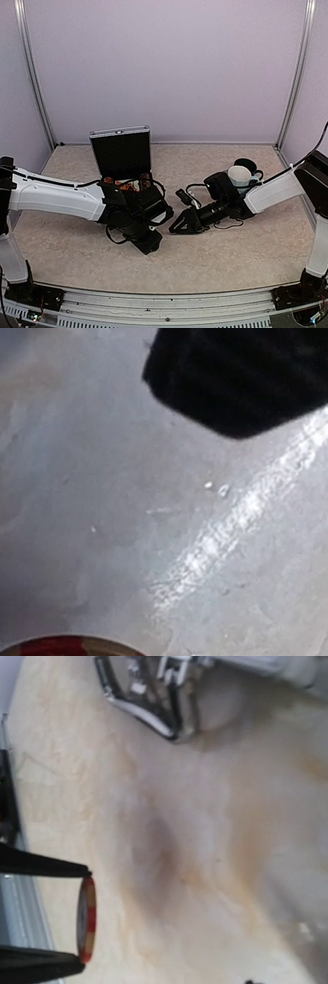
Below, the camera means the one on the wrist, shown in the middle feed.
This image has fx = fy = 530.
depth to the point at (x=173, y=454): 13 cm
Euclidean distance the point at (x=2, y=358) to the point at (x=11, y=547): 4 cm
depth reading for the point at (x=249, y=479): 13 cm
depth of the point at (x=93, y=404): 12 cm
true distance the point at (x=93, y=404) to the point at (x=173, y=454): 2 cm
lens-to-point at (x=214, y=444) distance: 13 cm
